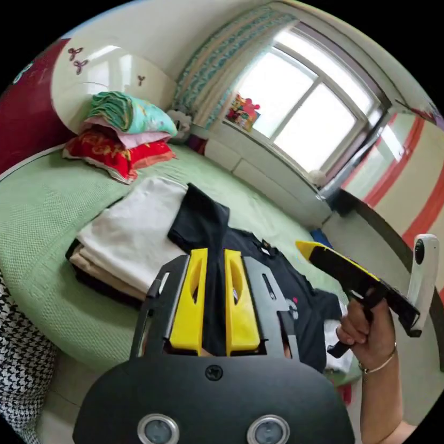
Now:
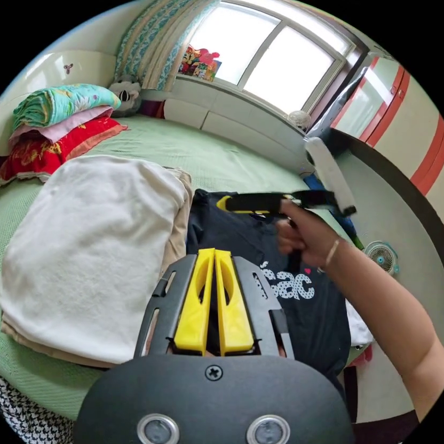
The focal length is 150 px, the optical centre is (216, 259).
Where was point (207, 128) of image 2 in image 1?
[237, 173]
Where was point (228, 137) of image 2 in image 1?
[253, 185]
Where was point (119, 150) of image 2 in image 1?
[171, 176]
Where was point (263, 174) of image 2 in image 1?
[275, 223]
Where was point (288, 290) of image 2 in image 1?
hidden
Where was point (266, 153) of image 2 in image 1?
[281, 204]
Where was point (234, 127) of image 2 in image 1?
[259, 177]
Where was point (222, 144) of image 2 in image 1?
[247, 190]
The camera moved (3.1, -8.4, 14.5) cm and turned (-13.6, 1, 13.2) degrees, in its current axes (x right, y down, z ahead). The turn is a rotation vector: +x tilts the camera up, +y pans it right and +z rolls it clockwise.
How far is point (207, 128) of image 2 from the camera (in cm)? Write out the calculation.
Match in image 1: (237, 173)
Lens distortion: too large to triangulate
Estimated depth: about 104.8 cm
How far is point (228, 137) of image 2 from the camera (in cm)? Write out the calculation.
Match in image 1: (253, 185)
Lens distortion: too large to triangulate
Estimated depth: about 113.0 cm
